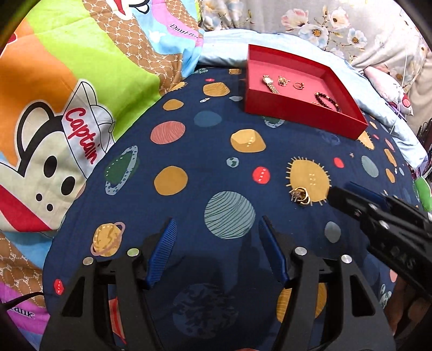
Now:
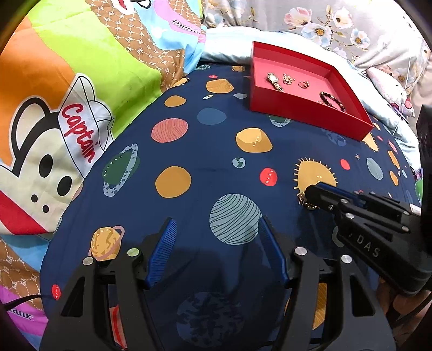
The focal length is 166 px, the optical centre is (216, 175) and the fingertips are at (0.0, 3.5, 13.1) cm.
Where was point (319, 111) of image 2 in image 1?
[314, 112]
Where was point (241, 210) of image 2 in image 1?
[234, 206]
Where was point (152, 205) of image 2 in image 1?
[151, 203]
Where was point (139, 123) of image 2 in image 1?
[138, 126]
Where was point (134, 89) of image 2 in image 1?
[133, 93]
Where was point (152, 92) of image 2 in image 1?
[150, 96]
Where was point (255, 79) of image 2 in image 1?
[250, 82]
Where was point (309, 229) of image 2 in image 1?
[301, 225]
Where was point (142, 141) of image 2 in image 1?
[141, 143]
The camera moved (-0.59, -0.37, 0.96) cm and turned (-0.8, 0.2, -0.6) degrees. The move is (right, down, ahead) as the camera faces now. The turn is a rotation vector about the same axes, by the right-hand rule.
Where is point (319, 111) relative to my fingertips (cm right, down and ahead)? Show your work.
Same point in image 1: (314, 112)
Lens distortion: too large to triangulate
Estimated depth ≈ 20.5 cm
Right of the camera ≈ 15.9 cm
Down from the camera ≈ -9.8 cm
From the fingertips = (right, down, depth) − fingertips = (15.9, -9.8, 20.5) − (0.0, 3.5, 13.1) = (15.9, -13.3, 7.4) cm
Would closing now pinch that exact spot? no
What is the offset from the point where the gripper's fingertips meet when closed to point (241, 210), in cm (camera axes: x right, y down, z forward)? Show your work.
Same point in image 1: (234, 206)
Lens distortion: small
Corrected for the turn = (234, 206) rotated by (0.8, -0.2, 0.6) degrees = (233, 204)
Parallax in x = 233 − 241 = -8 px, too small to triangulate
Estimated depth ≈ 14.6 cm
Right of the camera ≈ 2.3 cm
Down from the camera ≈ 3.2 cm
From the fingertips = (right, down, depth) − fingertips = (2.3, 3.2, 14.6) − (0.0, 3.5, 13.1) = (2.3, -0.3, 1.5) cm
Would closing now pinch that exact spot? no
